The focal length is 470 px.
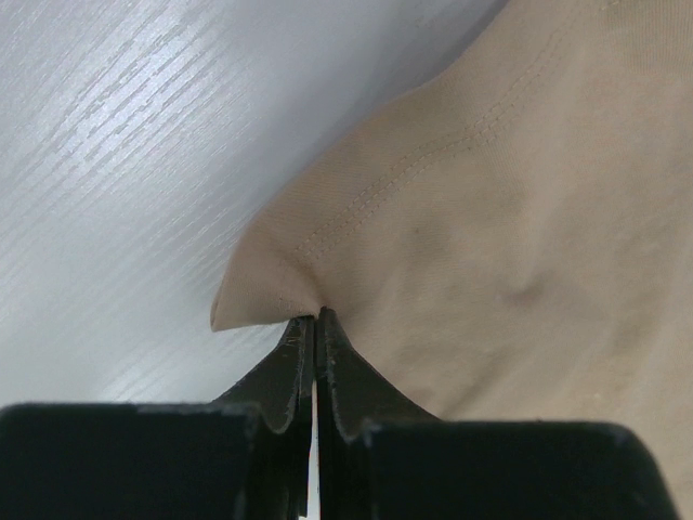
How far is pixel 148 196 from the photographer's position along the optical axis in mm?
131

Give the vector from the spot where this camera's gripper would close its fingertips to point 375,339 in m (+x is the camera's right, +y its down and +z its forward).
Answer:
(0.020, 0.009, 0.014)

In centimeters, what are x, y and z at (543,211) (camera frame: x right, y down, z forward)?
(6.2, -1.5, 15.2)

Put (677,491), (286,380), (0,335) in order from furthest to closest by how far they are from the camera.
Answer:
(677,491), (0,335), (286,380)

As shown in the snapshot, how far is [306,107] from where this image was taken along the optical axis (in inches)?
5.09

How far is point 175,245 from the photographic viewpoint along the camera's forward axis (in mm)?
139

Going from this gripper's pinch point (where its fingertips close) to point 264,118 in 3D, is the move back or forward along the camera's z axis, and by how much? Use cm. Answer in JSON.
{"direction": "back", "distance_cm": 2.0}

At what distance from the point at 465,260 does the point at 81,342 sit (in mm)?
128

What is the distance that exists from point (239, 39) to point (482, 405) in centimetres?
15.3

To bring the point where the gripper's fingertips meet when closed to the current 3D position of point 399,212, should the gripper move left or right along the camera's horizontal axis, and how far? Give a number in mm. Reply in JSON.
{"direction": "right", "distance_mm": 26}

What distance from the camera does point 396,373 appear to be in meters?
0.171

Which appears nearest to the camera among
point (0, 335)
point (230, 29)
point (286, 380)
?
point (286, 380)

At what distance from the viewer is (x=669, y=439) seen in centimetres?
21.4

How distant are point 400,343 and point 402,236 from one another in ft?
0.133

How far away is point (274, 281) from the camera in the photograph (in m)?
0.144

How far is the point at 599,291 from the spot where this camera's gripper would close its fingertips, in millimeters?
103

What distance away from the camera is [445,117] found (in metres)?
0.136

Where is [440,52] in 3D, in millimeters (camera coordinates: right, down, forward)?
(25, -57, 129)

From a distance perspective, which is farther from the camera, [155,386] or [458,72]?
[155,386]

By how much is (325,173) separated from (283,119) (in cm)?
2.0

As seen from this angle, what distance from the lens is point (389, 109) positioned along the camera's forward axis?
13.3 cm

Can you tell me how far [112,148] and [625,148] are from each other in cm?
15.4

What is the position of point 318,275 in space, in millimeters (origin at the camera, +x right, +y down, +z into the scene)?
(-9, 5, 148)

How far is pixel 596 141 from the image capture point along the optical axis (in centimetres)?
14.8

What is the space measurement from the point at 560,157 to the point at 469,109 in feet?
0.113

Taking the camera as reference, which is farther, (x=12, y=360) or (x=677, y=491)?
(x=677, y=491)

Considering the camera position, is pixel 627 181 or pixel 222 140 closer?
pixel 222 140
